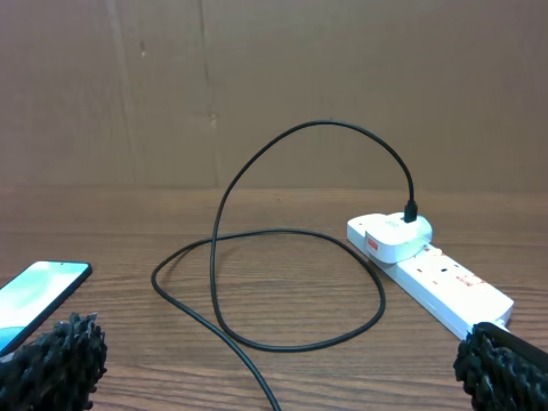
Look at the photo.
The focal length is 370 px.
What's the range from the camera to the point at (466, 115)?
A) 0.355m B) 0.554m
B
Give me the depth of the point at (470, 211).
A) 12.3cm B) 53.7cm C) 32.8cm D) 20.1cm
B
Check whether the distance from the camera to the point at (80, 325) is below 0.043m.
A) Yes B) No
B
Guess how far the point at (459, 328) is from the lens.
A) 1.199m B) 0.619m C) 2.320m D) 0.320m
D
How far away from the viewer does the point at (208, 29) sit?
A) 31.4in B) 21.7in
B
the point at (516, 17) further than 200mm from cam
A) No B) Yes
B
